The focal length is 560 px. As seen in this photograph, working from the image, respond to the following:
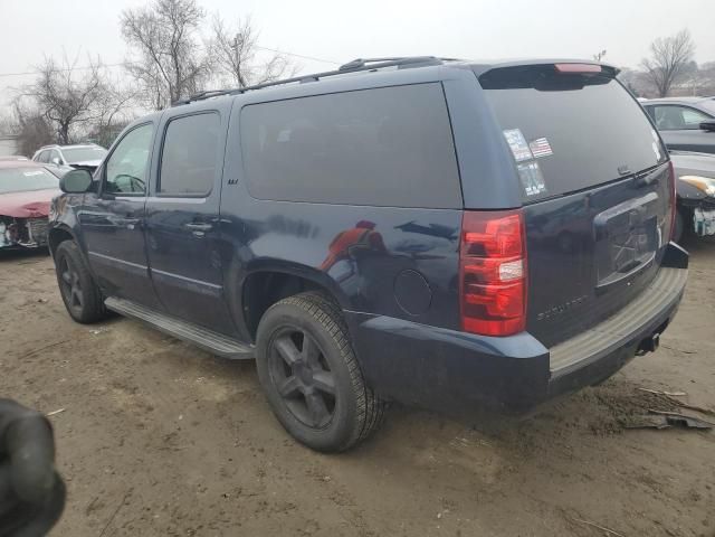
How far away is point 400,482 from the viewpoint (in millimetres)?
2668

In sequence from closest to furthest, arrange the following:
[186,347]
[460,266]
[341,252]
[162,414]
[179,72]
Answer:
[460,266] < [341,252] < [162,414] < [186,347] < [179,72]

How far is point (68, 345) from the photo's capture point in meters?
4.73

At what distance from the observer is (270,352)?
3.08 metres

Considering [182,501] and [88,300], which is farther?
[88,300]

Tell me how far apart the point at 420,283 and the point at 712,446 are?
1834mm

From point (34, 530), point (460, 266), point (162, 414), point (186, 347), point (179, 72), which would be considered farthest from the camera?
point (179, 72)

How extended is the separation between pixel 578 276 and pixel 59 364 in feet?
12.7

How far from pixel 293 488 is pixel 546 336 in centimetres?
139

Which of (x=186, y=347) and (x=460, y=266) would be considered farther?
(x=186, y=347)

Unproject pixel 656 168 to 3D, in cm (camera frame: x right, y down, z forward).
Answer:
(160, -54, 299)

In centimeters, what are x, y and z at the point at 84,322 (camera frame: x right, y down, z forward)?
(-254, 50, 519)

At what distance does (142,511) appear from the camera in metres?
2.56

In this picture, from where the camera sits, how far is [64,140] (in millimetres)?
30969

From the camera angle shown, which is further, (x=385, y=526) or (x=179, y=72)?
(x=179, y=72)

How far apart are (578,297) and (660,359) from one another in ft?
6.21

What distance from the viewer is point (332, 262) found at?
2541 mm

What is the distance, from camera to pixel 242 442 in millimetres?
3076

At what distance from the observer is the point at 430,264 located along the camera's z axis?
2193mm

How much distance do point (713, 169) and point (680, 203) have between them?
598mm

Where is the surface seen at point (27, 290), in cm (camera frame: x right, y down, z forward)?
(-399, 26, 674)

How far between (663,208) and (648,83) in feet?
142

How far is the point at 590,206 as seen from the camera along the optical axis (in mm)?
2371
